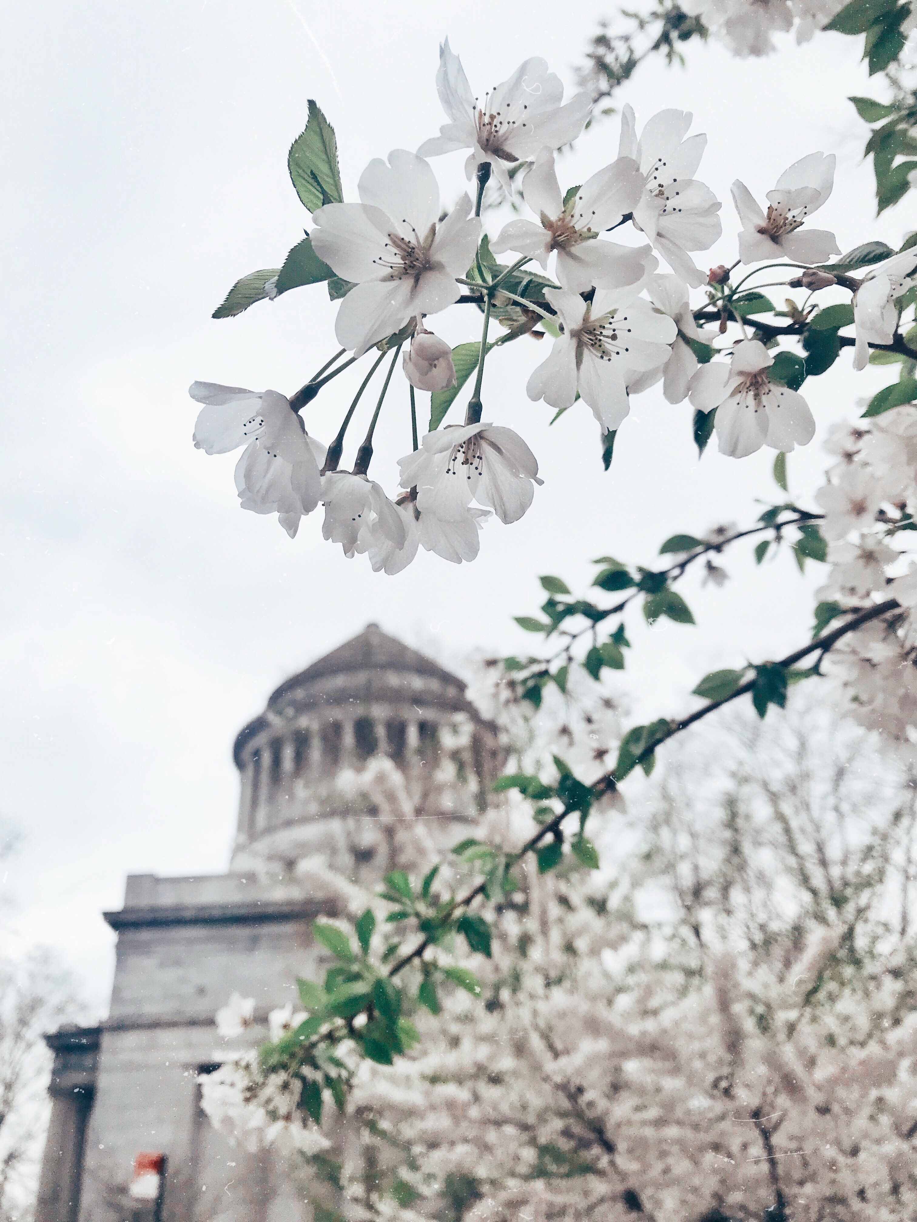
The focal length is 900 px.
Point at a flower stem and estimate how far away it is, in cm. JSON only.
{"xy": [478, 380], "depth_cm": 19.0}
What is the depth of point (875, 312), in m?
0.205
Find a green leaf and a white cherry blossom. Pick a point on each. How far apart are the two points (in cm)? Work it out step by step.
Green leaf: at (316, 163), depth ≈ 18.3 cm
White cherry blossom: at (394, 249), depth ≈ 16.9 cm
Offset in the image plane ≈ 2.9 cm
Depth offset = 18.3 - 16.9 = 1.4 cm
Distance = √(offset in the image plane² + depth offset²) = √(2.9² + 1.4²) = 3.2 cm
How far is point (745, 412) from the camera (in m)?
0.226
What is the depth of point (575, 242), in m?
0.170
